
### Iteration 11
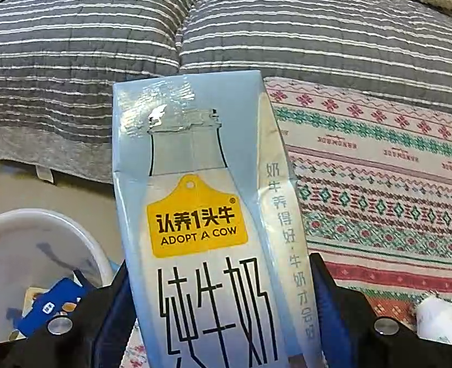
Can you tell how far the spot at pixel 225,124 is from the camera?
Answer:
105 millimetres

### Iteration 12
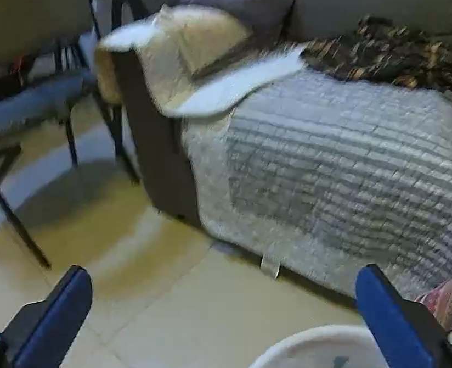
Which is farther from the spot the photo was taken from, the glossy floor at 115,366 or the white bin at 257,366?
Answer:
the glossy floor
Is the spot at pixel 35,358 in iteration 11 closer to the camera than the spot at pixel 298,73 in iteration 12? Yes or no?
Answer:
yes
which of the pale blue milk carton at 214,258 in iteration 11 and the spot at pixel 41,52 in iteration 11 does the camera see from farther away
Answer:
the spot at pixel 41,52 in iteration 11
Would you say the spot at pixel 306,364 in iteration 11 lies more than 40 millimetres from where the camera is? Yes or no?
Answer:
yes
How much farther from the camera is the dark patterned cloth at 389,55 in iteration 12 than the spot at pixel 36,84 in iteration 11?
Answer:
164 millimetres
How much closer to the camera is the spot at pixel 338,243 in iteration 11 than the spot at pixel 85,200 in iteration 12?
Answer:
849 millimetres
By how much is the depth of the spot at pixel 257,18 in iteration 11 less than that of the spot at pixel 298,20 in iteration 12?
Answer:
487 millimetres
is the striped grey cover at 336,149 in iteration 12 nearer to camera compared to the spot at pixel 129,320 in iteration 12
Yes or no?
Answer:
yes
